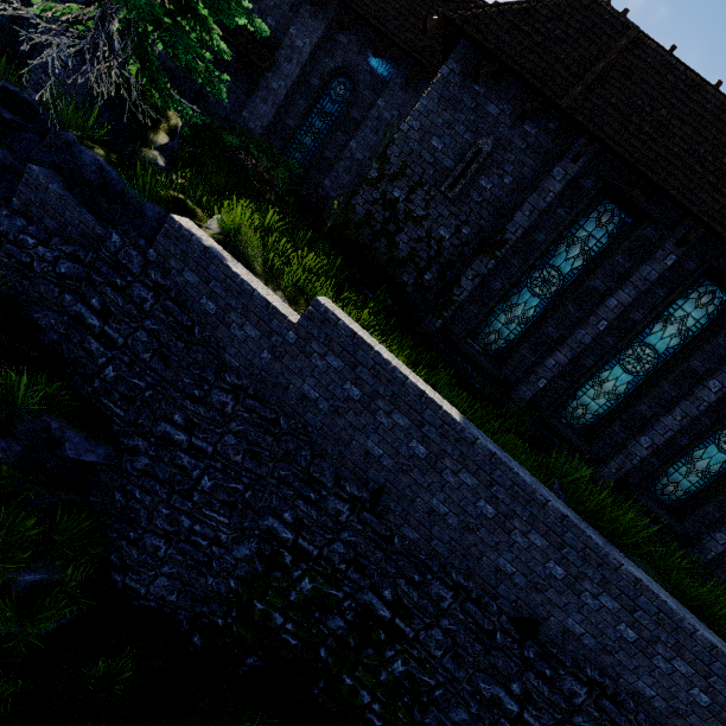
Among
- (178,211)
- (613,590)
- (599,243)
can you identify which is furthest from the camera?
(599,243)

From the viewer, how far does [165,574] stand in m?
7.27

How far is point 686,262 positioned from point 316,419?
9.14 m

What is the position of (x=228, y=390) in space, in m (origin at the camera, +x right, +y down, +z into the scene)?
(-2.49, 0.53, 7.07)

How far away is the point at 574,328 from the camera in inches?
374

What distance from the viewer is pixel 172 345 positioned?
23.4 feet

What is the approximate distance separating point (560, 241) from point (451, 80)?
4.80 m

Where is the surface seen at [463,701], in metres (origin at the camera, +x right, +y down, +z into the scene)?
(1.81, 6.10, 6.72)

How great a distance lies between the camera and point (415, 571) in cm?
676

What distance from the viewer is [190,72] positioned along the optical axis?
29.2 feet

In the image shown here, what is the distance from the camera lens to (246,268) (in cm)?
757

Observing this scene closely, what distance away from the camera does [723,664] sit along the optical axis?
5.83 meters

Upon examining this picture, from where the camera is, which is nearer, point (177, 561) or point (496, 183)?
point (177, 561)

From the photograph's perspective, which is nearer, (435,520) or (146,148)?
(435,520)

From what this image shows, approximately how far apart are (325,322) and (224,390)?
2356 millimetres

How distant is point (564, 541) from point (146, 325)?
8.19 m

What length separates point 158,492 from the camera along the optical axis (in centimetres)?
725

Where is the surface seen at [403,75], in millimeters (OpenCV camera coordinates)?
(1313, -9137, 12189)

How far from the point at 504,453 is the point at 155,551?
22.1 ft

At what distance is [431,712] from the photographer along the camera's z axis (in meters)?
6.76

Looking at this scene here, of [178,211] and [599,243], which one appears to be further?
[599,243]

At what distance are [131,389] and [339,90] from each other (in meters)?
11.8

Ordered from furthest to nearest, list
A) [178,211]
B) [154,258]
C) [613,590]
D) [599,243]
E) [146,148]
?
1. [599,243]
2. [146,148]
3. [178,211]
4. [154,258]
5. [613,590]
